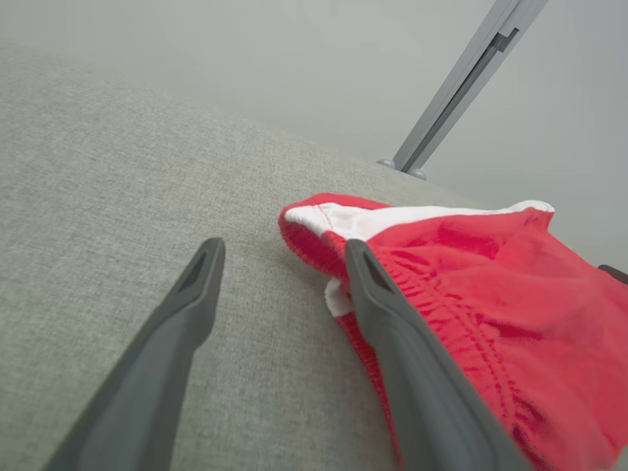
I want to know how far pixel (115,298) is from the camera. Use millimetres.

122 mm

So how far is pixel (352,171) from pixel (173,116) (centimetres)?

14.9 cm

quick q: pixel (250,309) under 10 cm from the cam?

Nope

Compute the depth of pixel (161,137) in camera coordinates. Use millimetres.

208 mm

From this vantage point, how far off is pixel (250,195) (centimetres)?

19.8 cm

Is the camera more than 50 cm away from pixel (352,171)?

Nope

